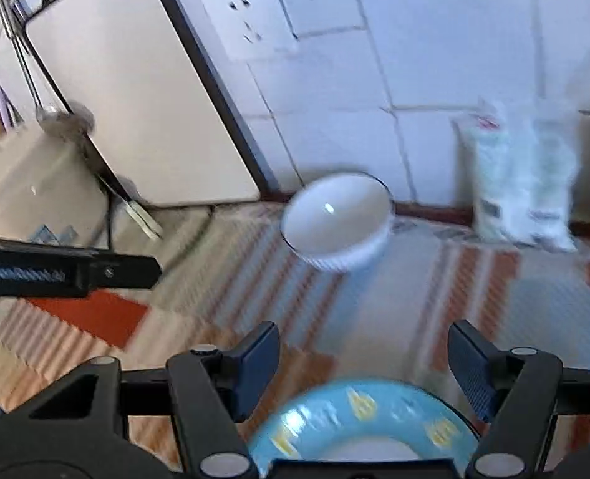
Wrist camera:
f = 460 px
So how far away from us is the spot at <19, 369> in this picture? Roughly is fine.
Around 61 cm.

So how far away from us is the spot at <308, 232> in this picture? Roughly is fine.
Around 51 cm.

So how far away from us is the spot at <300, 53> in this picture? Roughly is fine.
Around 45 cm.

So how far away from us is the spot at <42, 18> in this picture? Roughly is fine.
Around 51 cm.

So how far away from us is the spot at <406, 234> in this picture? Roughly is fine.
Around 51 cm.

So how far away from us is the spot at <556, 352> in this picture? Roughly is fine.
Around 35 cm.

